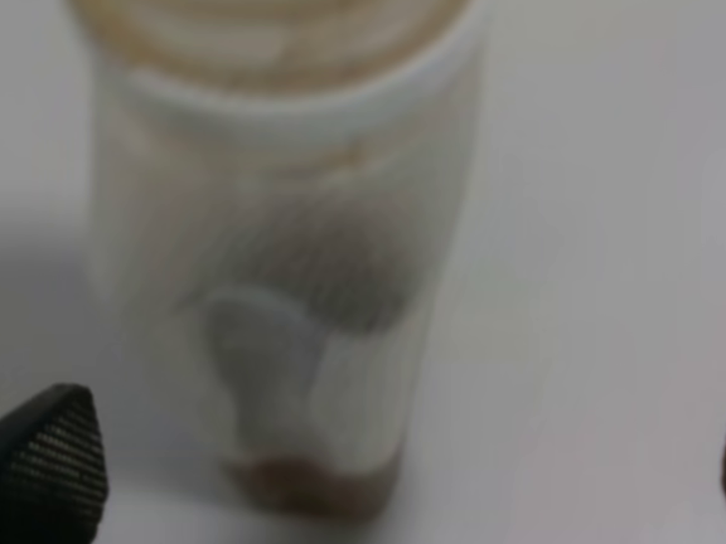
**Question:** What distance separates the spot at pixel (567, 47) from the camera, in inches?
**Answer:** 8.3

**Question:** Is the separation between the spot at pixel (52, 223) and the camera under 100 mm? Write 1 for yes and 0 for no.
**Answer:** 0

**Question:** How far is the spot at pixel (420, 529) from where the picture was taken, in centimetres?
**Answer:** 14.1

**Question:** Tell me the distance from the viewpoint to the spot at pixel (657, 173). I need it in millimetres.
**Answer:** 188

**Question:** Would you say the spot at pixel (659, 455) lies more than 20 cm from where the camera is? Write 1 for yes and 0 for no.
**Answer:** 0

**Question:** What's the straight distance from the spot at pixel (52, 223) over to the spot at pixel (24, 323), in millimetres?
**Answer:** 25

